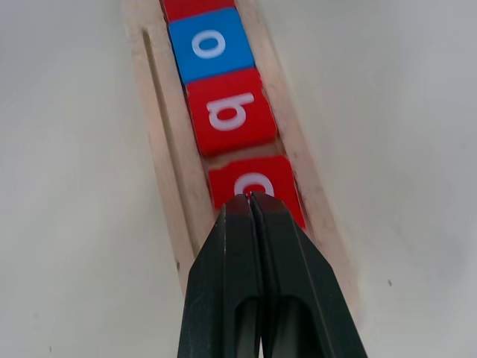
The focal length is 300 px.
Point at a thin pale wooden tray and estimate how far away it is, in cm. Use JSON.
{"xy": [181, 168], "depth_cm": 11.6}
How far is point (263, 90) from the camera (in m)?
0.119
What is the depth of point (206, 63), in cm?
12.0
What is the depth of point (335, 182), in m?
0.131
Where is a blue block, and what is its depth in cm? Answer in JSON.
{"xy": [211, 46], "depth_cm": 12.1}
